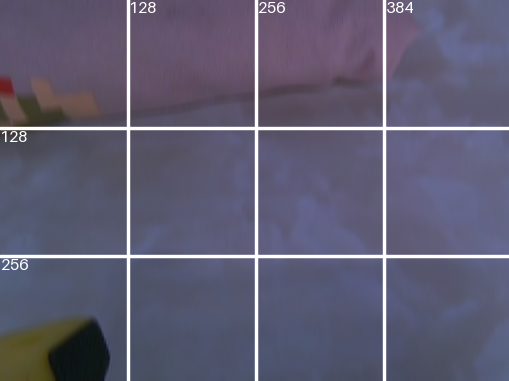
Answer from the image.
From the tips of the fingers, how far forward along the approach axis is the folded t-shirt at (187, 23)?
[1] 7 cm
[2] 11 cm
[2]
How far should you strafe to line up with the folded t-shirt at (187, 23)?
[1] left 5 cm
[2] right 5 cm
[1]
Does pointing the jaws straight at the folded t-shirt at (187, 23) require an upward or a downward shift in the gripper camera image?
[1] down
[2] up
[2]
